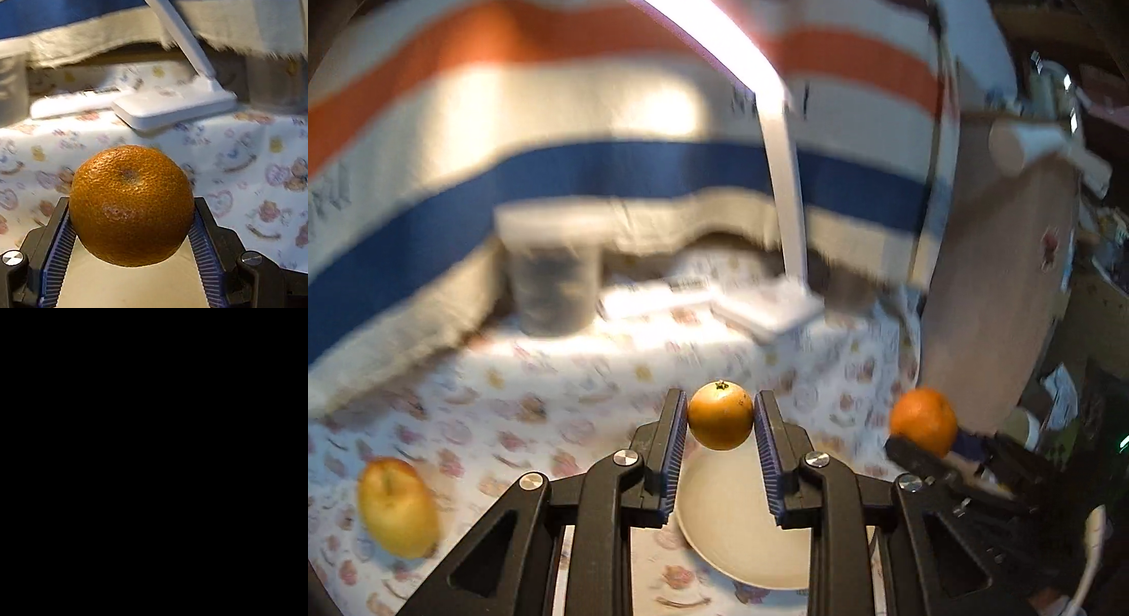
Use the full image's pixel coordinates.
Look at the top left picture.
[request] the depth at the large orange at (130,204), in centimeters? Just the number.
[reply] 9.1
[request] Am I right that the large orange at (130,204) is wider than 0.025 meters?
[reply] yes
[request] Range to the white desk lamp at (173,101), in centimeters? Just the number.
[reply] 29.0
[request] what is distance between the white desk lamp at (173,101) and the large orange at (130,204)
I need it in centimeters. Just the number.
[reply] 21.0
